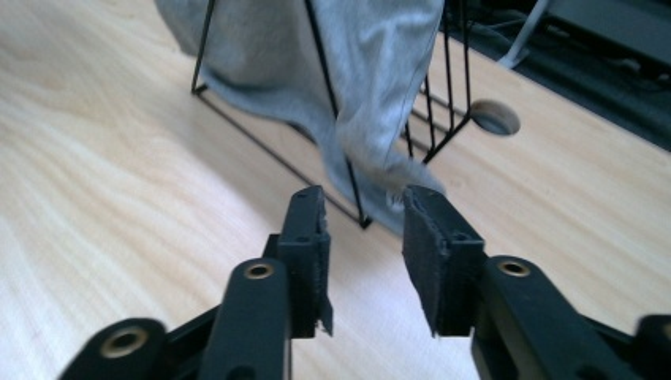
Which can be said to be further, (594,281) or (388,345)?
(594,281)

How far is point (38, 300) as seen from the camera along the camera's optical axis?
187mm

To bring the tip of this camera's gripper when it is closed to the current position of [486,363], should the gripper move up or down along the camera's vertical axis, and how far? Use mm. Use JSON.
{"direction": "down", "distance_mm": 27}

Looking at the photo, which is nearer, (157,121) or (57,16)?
(157,121)

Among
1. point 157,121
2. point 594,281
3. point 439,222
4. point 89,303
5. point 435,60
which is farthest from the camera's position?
point 435,60

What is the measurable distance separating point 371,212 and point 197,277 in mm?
119

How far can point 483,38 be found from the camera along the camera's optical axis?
5.219 feet

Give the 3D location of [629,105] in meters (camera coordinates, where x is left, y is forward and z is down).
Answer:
(-1.222, 1.418, -0.350)

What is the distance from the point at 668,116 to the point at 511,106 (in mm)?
1616

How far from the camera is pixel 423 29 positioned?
0.157 m

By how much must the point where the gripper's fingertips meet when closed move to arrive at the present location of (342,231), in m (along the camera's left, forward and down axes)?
(0.004, 0.122, 0.022)

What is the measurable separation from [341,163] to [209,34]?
13.1cm

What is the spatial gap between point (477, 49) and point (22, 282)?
1.710 meters

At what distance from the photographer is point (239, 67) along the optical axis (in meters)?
0.257

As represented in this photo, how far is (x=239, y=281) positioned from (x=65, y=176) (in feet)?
0.784

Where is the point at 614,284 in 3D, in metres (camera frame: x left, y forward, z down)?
(-0.193, 0.235, 0.065)

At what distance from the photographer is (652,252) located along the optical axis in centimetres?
25.3

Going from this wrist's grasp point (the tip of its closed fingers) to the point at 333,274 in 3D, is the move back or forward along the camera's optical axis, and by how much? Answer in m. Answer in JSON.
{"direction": "forward", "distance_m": 0.104}

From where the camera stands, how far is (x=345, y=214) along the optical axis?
24.3 centimetres

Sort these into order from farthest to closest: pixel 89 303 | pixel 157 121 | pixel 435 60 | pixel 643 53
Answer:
pixel 643 53 → pixel 435 60 → pixel 157 121 → pixel 89 303

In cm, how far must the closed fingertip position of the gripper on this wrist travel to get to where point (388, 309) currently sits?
11.8

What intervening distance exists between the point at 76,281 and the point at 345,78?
189 millimetres

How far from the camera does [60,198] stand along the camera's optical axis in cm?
22.4

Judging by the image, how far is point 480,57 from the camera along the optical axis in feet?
1.232

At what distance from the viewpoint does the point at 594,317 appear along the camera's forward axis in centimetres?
22.0

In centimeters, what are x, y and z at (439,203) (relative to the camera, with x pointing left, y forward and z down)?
(-2.7, 8.9, 0.4)

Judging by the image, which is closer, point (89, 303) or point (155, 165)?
point (89, 303)
